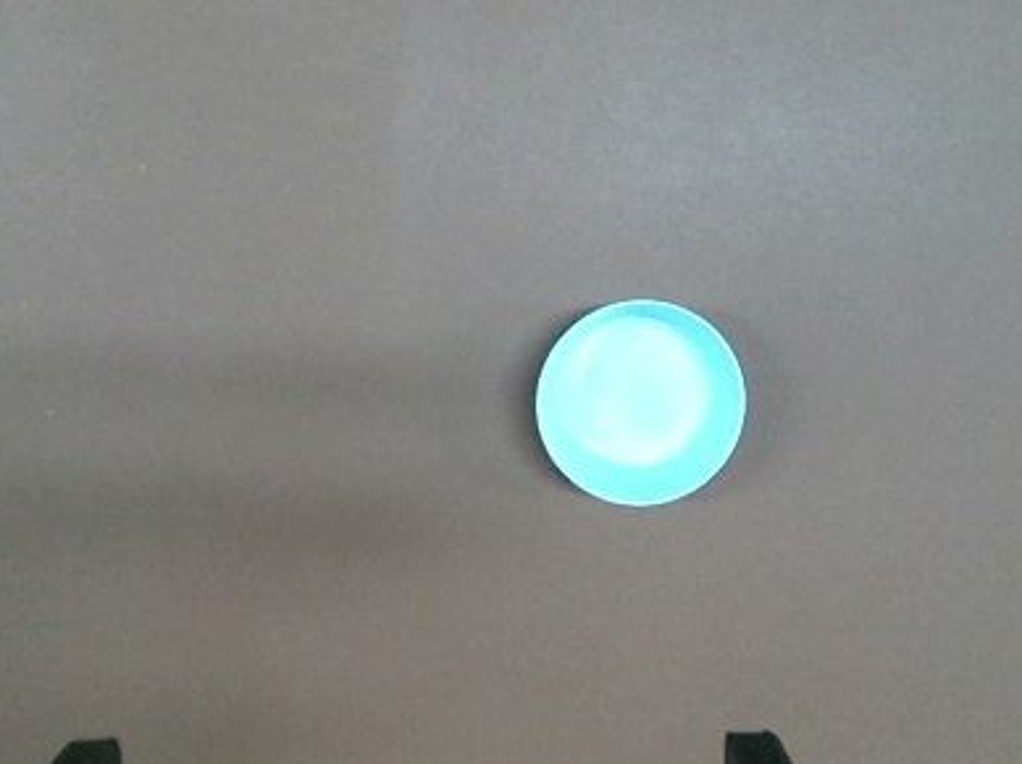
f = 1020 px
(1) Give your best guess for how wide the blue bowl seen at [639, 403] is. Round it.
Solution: Approximately 12 cm
